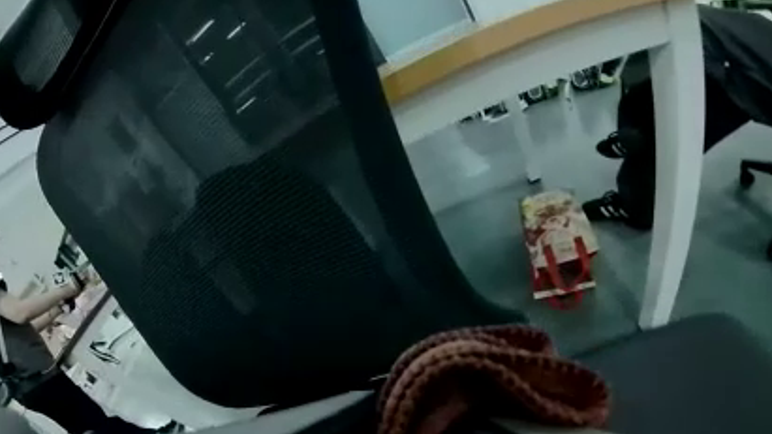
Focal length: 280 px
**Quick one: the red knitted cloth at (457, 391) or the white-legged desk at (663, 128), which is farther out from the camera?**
The farther one is the white-legged desk.

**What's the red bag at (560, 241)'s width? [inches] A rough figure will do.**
About 8 in across.

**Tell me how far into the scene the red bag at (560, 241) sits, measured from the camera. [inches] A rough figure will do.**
Around 31 in.

